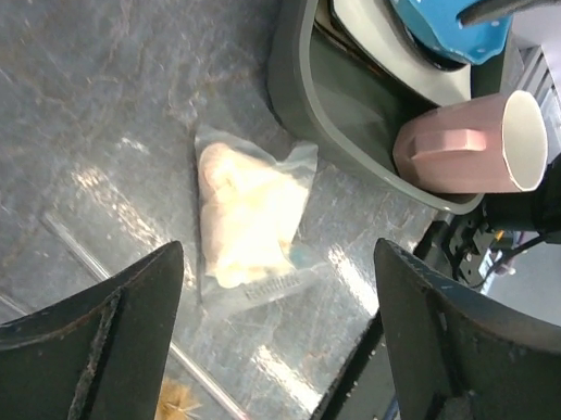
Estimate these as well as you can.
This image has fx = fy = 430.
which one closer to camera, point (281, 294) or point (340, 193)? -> point (281, 294)
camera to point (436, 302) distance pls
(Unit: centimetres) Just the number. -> 9.0
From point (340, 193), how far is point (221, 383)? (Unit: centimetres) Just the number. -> 17.8
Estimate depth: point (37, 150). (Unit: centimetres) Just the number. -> 22.4
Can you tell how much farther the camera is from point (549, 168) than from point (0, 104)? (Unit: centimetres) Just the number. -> 23.4
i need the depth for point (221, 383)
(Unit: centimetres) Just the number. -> 29.4
